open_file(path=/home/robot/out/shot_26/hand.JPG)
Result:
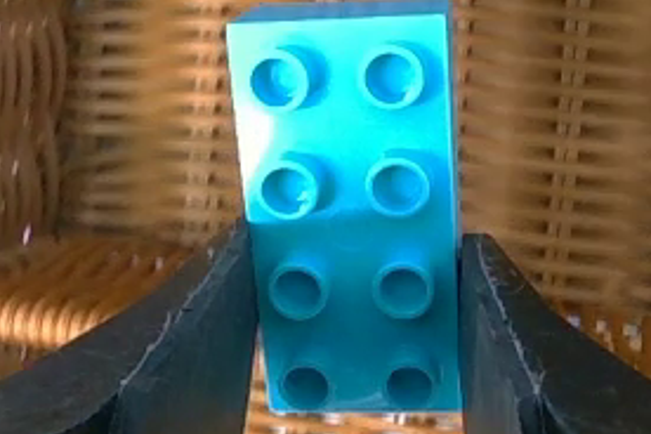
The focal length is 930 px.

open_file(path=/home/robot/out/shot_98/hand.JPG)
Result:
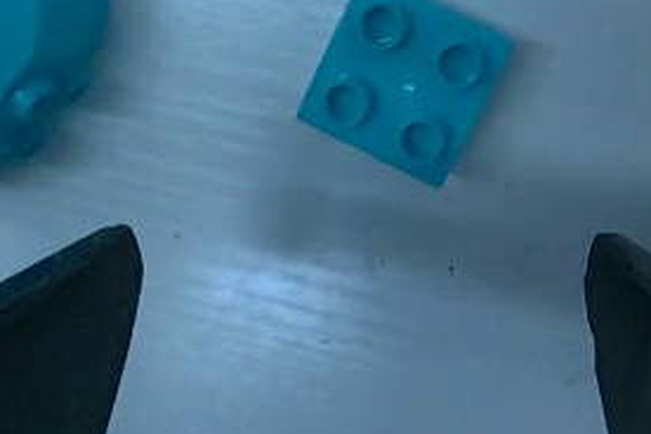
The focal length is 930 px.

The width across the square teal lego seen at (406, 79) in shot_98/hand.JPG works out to 32mm.
